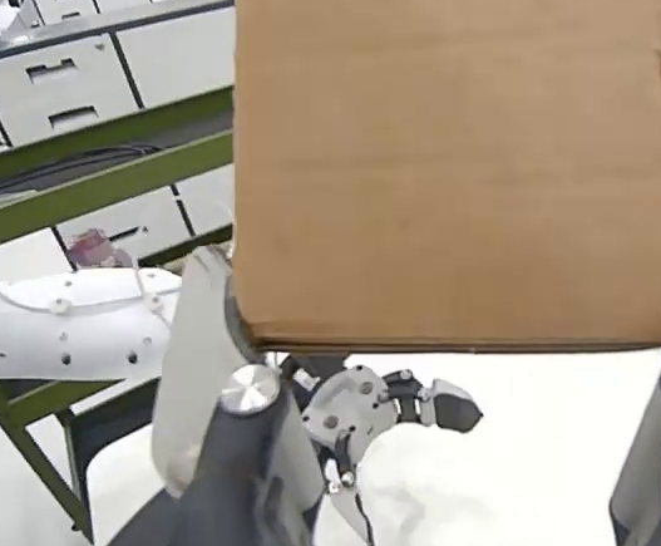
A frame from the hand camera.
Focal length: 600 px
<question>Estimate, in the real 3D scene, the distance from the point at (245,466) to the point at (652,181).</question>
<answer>2.8 inches.</answer>
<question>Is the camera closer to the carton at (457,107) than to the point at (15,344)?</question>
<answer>Yep.</answer>
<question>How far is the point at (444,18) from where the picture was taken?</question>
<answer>3.8 inches.</answer>
